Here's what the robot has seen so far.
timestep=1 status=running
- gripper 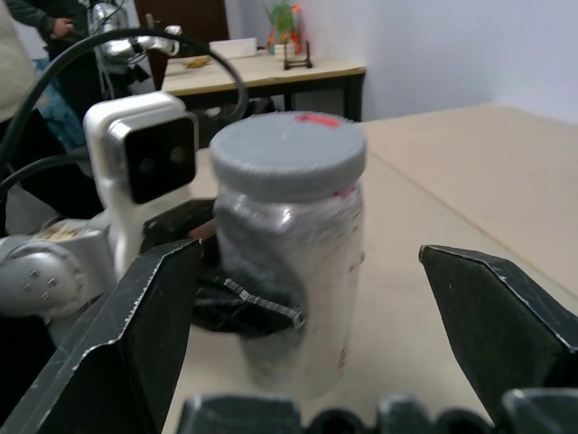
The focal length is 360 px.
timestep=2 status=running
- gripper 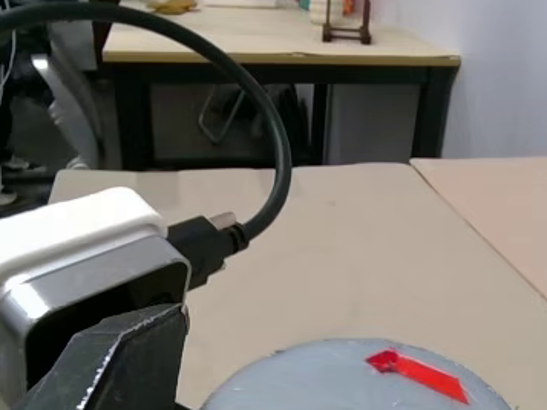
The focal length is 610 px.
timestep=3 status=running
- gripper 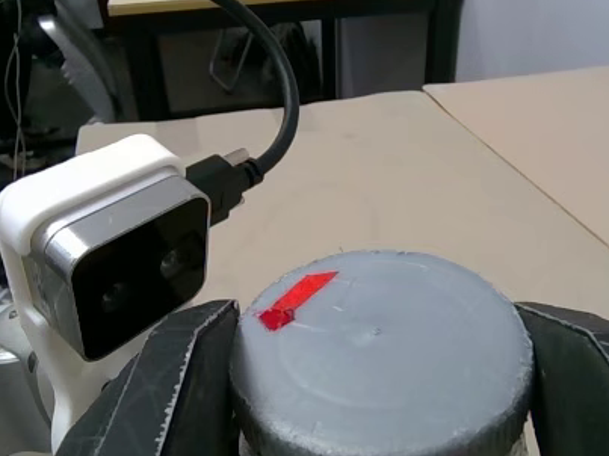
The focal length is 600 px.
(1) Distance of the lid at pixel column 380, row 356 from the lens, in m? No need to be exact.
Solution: 0.09 m.
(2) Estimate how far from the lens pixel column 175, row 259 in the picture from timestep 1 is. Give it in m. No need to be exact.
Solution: It's about 0.08 m away.
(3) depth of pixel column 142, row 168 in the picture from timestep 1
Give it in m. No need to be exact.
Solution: I'd estimate 0.16 m.
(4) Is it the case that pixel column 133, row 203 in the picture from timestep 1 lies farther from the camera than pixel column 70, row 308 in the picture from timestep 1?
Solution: No
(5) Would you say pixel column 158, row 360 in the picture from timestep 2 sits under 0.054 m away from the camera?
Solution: No
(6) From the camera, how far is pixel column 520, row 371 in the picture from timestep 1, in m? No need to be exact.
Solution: The camera is 0.07 m from pixel column 520, row 371 in the picture from timestep 1.
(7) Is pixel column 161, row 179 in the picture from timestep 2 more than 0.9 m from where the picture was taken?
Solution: No
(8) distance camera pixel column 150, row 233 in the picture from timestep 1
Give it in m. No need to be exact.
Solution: I'd say 0.18 m.
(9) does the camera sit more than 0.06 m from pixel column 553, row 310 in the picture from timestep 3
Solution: Yes
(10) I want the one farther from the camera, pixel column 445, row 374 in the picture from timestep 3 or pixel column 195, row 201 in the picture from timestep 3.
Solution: pixel column 195, row 201 in the picture from timestep 3
